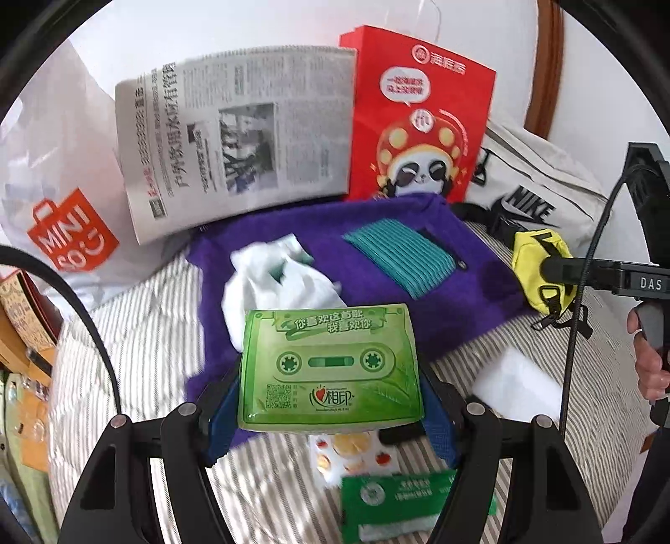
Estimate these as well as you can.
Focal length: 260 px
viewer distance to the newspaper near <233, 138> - 0.23 m
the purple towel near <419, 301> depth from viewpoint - 0.26 m
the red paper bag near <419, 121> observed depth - 0.28 m
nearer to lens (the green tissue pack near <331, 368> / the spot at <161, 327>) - the green tissue pack near <331, 368>
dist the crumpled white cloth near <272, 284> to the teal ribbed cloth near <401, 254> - 0.15 m
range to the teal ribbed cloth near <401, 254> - 0.28 m
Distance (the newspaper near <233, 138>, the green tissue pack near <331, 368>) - 0.26 m
